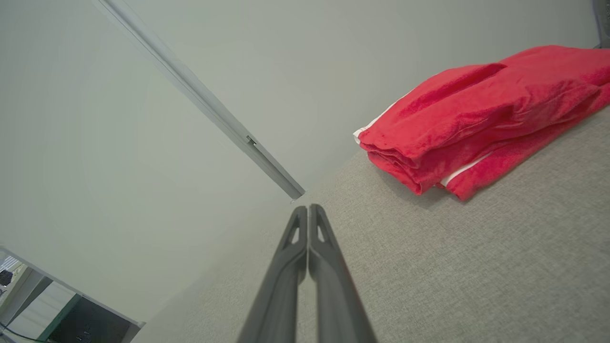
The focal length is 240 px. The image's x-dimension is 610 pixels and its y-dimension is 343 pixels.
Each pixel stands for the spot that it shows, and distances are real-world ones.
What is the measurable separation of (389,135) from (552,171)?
0.144m

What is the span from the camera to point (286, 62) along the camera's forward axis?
650mm

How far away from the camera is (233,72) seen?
65.6cm

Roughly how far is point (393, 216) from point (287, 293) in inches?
8.51

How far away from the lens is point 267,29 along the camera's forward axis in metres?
0.612

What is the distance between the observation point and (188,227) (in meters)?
0.890

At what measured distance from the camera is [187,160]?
2.548 feet

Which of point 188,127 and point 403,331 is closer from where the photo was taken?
point 403,331

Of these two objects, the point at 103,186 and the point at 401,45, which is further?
the point at 103,186

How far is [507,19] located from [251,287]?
928 millimetres

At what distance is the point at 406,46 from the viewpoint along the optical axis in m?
0.641

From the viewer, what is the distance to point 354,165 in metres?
0.433

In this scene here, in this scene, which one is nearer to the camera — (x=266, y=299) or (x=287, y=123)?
(x=266, y=299)

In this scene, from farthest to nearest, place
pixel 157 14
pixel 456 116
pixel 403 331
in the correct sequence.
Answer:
pixel 157 14 → pixel 456 116 → pixel 403 331

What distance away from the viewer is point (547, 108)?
7.03 inches

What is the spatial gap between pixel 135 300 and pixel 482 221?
1347 millimetres

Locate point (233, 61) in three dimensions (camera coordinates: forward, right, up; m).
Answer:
(0.645, -0.193, 0.356)

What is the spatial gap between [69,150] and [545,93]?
1108mm

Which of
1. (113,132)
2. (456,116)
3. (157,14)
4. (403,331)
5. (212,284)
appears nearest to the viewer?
(403,331)

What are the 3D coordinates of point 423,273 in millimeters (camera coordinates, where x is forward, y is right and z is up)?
(191, 99, -68)

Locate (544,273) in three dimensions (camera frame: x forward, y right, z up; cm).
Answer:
(14.2, 15.3, -5.2)

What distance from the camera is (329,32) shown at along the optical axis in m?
0.620

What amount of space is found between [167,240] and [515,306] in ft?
3.372
